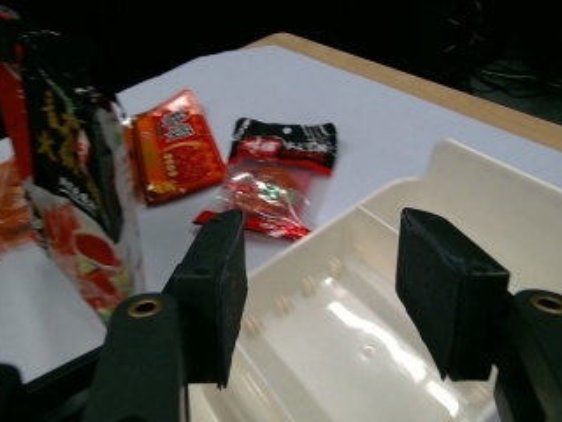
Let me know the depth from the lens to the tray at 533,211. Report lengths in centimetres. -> about 22.9 centimetres
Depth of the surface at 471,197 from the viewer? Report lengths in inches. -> about 10.3 inches
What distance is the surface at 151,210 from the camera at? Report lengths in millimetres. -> about 383 millimetres
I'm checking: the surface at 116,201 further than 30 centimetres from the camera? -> no
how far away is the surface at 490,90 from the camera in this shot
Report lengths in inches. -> about 66.1 inches
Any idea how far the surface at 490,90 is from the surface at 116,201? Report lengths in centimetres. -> about 187.0 centimetres
